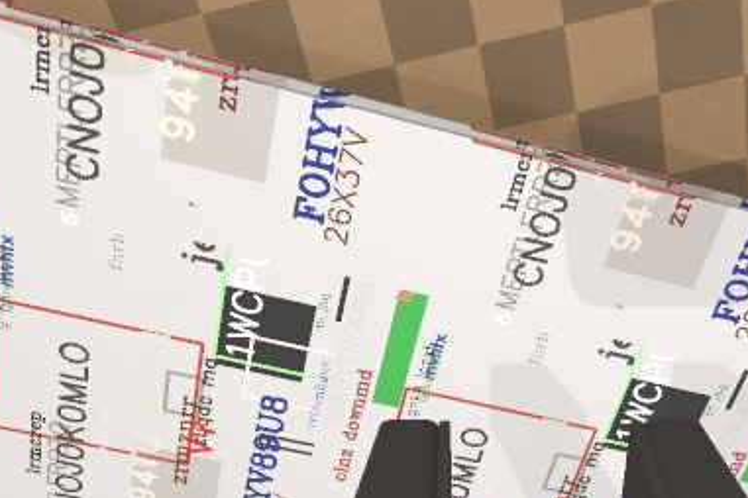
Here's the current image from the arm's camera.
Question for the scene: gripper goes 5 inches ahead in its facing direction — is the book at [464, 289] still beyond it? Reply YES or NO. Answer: NO
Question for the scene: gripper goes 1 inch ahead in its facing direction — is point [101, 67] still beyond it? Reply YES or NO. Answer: YES
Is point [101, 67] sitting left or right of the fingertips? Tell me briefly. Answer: In this image, point [101, 67] sits on the gripper's left.
